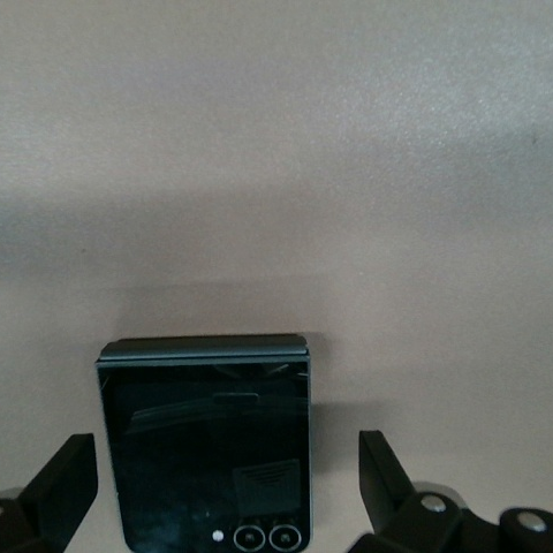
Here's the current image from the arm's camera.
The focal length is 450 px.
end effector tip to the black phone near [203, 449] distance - 1.6 cm.
